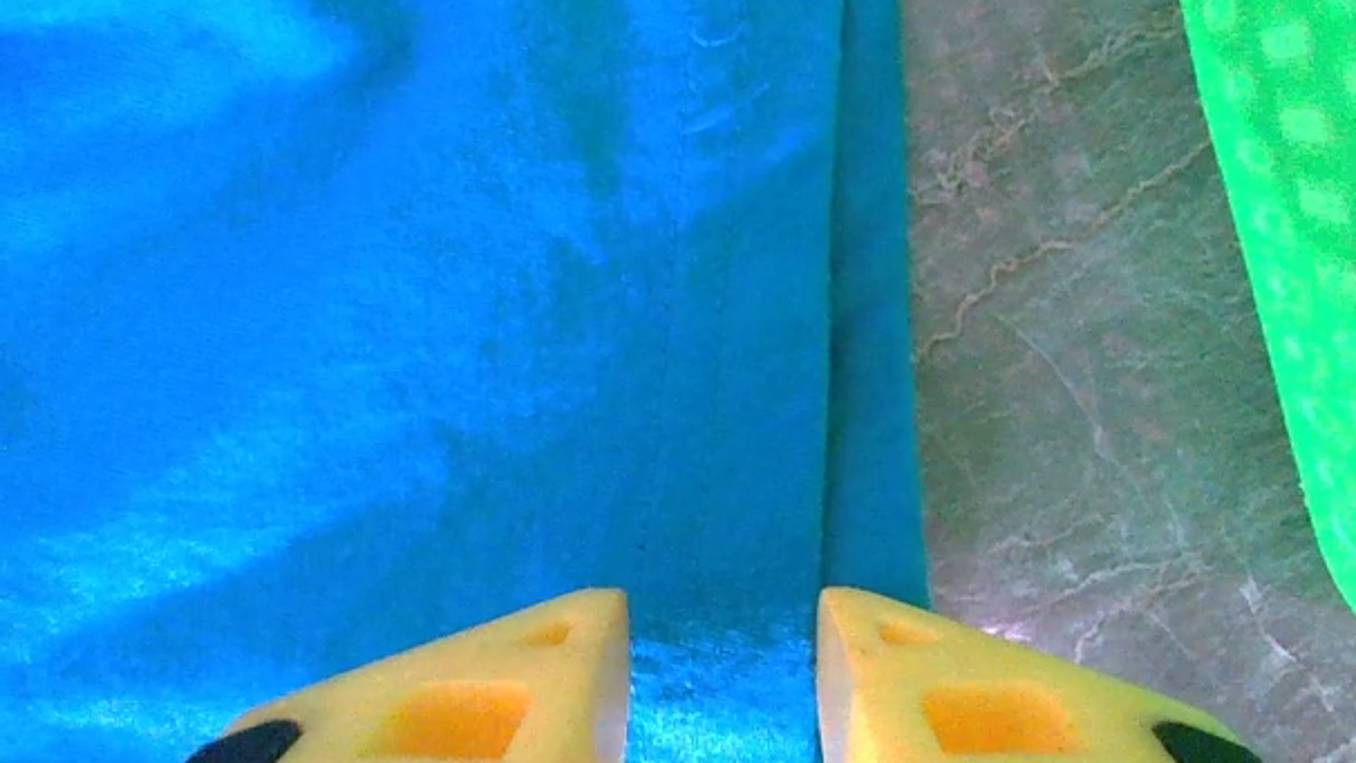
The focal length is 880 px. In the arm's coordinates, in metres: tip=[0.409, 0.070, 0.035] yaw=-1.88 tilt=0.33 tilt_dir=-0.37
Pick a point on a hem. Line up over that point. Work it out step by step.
Hem: at (840, 330)
Spot straight below the gripper: (726, 574)
Offset right in the image: about 0.014 m
Offset up in the image: about 0.030 m
Image right, in the arm's axes = (cos(yaw), sin(yaw)) = (cos(-1.88), sin(-1.88)) = (-0.304, -0.953)
Image up, in the arm's axes = (-sin(yaw), cos(yaw)) = (0.953, -0.304)
Move = offset right * image right + offset up * image up = 0.014 * (-0.304, -0.953) + 0.030 * (0.953, -0.304) = (0.024, -0.022) m
New position = tip + move = (0.409, 0.070) + (0.024, -0.022) = (0.433, 0.048) m
Length of the move = sqrt(0.024^2 + (-0.022)^2) = 0.033 m
Lined up to begin with (within 0.02 m)? 0.033 >= 0.02, so no
